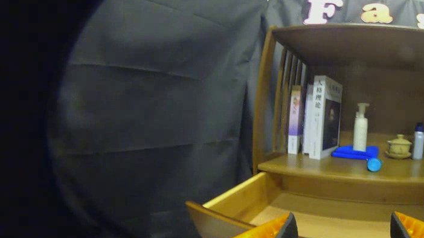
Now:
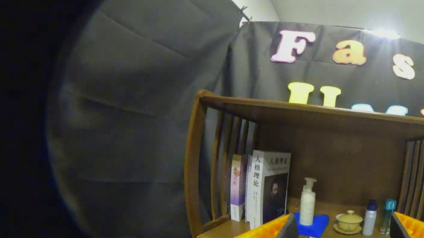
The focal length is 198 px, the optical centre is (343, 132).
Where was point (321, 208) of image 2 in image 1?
[371, 137]
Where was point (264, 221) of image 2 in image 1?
[324, 144]
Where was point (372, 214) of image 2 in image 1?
[421, 135]
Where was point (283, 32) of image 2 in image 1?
[311, 0]
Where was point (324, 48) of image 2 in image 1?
[352, 10]
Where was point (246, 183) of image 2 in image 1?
[305, 111]
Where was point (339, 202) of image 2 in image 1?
[387, 131]
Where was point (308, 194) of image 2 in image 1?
[361, 119]
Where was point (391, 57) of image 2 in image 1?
[415, 16]
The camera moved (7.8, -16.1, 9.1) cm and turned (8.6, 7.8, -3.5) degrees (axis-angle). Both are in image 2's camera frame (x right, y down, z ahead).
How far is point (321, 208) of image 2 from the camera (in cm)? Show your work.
In image 1: (371, 137)
Lens distortion: too large to triangulate
Estimated depth ≈ 64.7 cm
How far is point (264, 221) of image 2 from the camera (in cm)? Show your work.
In image 1: (324, 144)
Lens distortion: too large to triangulate
Estimated depth ≈ 45.8 cm
